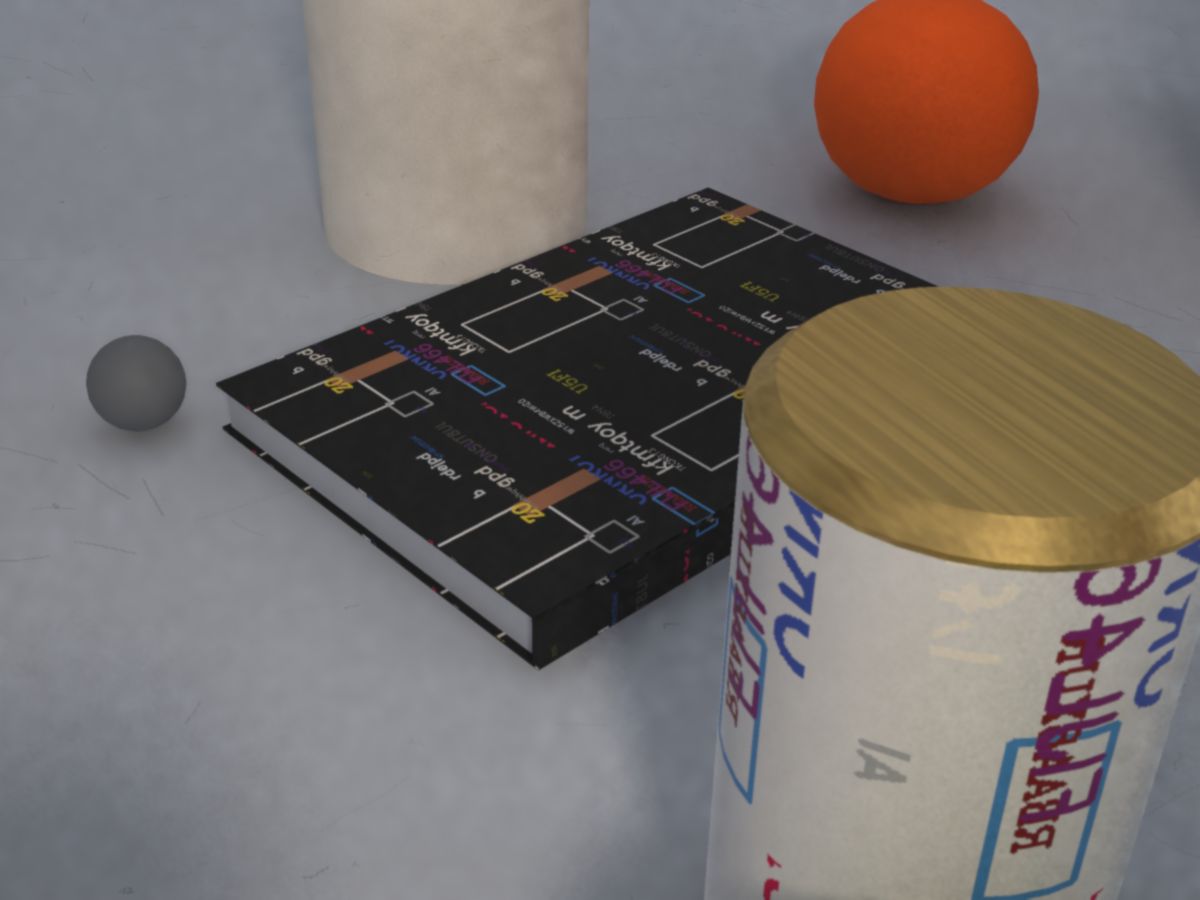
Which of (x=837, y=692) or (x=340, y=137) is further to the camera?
(x=340, y=137)

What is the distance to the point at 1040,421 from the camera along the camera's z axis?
196 mm

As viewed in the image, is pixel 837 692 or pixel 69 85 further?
pixel 69 85

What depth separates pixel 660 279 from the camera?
0.458 meters

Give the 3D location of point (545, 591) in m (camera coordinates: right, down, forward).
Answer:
(-0.012, 0.031, 0.334)

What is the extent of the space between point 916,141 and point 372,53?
0.590 ft

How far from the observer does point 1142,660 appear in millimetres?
191

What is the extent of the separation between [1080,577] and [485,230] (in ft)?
1.059

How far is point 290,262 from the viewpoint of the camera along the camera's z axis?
0.496 m

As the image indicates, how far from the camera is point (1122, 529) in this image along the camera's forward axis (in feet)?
0.589

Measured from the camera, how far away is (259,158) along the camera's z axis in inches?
22.27

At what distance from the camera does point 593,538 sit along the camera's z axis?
1.150 feet

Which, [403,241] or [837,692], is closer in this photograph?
[837,692]

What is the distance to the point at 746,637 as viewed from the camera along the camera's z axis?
214 millimetres

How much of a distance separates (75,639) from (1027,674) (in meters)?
0.231

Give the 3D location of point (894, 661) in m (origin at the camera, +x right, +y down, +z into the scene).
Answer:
(0.037, 0.027, 0.191)

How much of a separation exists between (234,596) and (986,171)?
29.6cm

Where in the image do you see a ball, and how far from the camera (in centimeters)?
(136, 383), 39.6 centimeters
